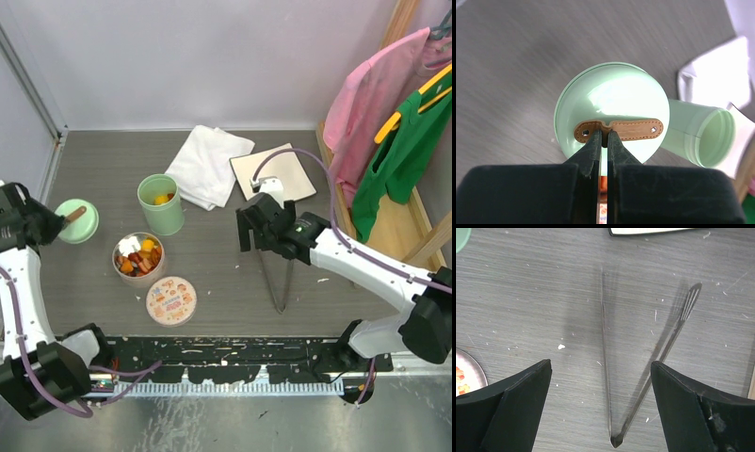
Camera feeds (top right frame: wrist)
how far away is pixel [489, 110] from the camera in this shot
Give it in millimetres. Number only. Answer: 272
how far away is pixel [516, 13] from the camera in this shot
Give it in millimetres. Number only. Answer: 265
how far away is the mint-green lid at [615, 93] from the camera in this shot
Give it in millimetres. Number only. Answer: 142
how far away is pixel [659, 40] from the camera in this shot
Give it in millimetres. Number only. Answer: 397
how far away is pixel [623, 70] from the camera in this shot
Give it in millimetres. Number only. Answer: 141
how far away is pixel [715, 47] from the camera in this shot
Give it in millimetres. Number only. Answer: 492
